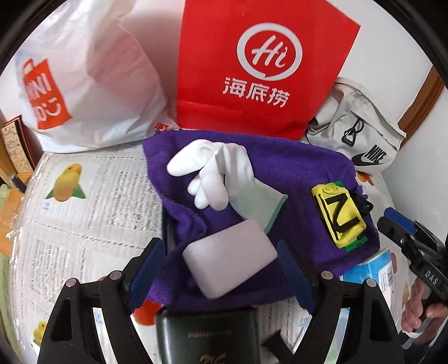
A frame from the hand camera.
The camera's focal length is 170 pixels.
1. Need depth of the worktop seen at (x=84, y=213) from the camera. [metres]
It's 0.166 metres away.
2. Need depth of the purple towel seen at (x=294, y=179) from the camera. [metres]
It's 0.257 metres away.
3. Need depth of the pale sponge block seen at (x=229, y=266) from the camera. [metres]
It's 0.137 metres away.
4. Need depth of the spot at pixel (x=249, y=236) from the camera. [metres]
It's 0.156 metres away.
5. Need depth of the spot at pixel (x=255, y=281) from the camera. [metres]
It's 0.169 metres away.
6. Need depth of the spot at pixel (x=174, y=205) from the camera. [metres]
It's 0.162 metres away.
